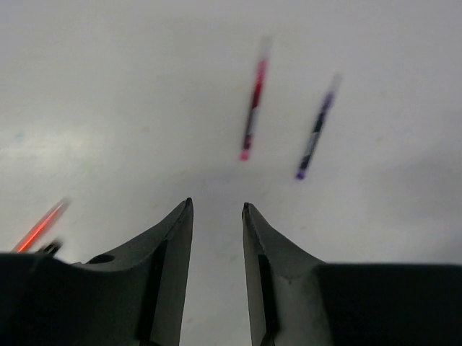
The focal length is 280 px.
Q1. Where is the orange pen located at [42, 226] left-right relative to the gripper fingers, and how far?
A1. About 0.159 meters to the left, I think.

